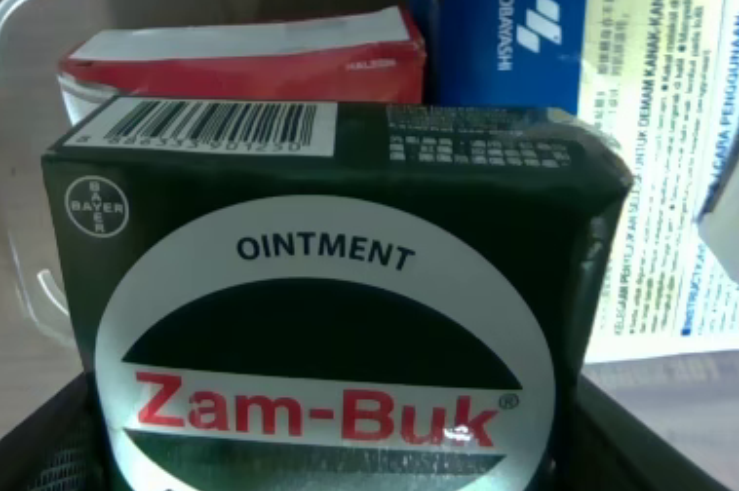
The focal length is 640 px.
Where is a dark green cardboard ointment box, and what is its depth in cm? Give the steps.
Position in the image: (336, 258)
Edge pixels: (71, 310), (593, 310)
Size in pixels = 593 - 71 = 522 px
Actual size ~ 5.8 cm
Distance from the camera = focal length * actual size / size in pixels = 640 * 5.8 / 522 = 7.1 cm
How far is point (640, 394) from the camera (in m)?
0.19
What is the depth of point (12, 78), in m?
0.16
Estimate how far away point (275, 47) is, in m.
0.13
